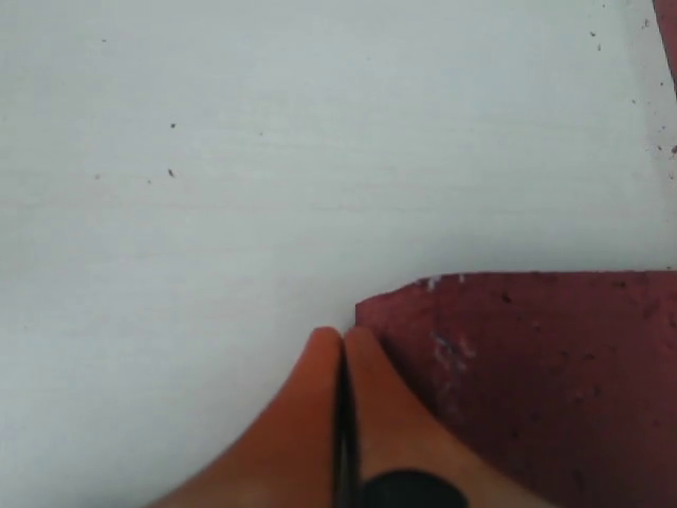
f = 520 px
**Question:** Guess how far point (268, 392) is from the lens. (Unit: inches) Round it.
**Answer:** about 5 inches

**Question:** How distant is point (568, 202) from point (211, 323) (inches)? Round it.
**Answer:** about 5 inches

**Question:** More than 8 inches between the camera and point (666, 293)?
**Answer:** no

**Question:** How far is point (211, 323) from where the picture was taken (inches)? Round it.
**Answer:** about 5 inches

